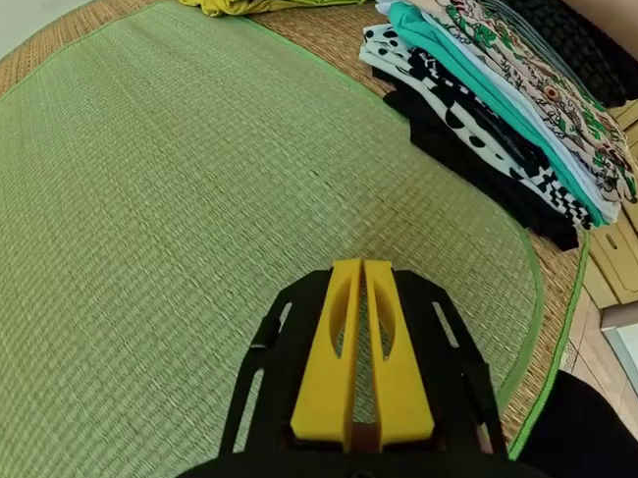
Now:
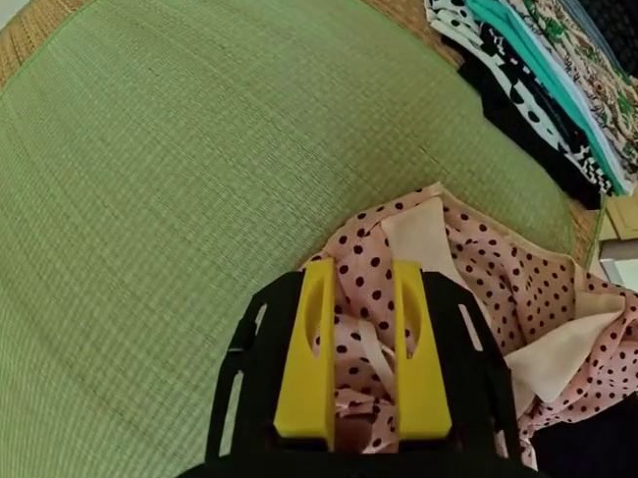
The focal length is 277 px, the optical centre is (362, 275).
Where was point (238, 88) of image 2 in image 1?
[144, 119]
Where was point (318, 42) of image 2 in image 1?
[234, 79]
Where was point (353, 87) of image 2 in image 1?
[254, 116]
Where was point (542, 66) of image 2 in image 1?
[479, 80]
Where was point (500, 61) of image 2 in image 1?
[431, 84]
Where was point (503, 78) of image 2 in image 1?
[436, 101]
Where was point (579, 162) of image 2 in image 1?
[540, 187]
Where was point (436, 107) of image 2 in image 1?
[348, 134]
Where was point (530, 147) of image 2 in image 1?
[476, 178]
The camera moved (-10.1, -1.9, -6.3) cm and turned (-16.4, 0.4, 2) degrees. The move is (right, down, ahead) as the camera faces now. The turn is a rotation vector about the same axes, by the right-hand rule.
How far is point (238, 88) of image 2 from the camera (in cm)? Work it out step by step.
Same point in image 1: (144, 119)
Lens distortion: too large to triangulate
Depth by eye ≈ 20.2 cm
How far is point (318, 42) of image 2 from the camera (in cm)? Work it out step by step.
Same point in image 1: (234, 79)
Lens distortion: too large to triangulate
Depth by eye ≈ 22.8 cm
